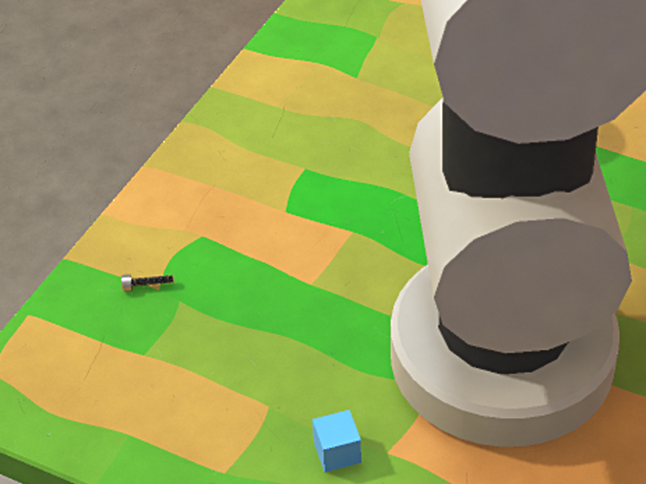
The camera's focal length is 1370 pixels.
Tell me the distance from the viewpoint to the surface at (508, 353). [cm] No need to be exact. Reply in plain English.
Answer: The distance from the camera to the surface at (508, 353) is 78 cm.
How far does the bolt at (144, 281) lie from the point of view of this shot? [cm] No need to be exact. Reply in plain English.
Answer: In camera coordinates, the bolt at (144, 281) has a depth of 89 cm.
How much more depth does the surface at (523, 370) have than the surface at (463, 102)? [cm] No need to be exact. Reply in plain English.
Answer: The surface at (523, 370) sits deeper in the scene than the surface at (463, 102), by 17 cm.
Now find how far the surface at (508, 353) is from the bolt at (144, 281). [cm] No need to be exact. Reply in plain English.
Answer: The straight-line distance between the bolt at (144, 281) and the surface at (508, 353) is 25 cm.
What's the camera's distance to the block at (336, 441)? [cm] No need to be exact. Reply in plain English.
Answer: The picture puts the block at (336, 441) at a depth of 78 cm.
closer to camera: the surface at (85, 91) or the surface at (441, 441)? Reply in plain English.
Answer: Out of the surface at (85, 91) and the surface at (441, 441), closest to the camera is the surface at (441, 441).
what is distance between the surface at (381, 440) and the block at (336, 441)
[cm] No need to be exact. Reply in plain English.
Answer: Measured point to point, the surface at (381, 440) and the block at (336, 441) are 4 cm apart.
